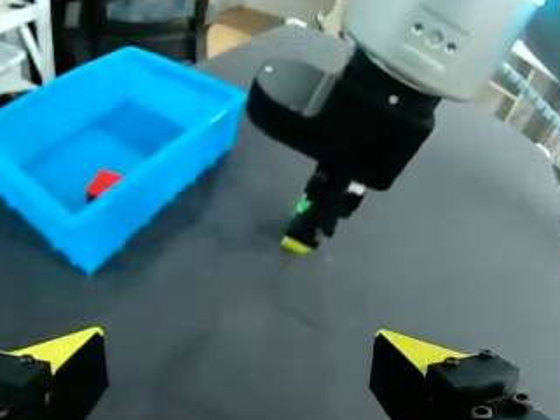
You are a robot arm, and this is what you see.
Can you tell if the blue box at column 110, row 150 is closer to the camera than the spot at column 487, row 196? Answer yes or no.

yes

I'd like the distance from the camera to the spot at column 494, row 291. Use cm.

35.7 centimetres

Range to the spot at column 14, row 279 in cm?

23.2 centimetres

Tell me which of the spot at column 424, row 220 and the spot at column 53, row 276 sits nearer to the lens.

the spot at column 53, row 276

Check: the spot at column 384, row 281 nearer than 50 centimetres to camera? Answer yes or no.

yes

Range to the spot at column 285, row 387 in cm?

24.0 centimetres

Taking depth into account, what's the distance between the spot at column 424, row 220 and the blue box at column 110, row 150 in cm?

35.8 centimetres

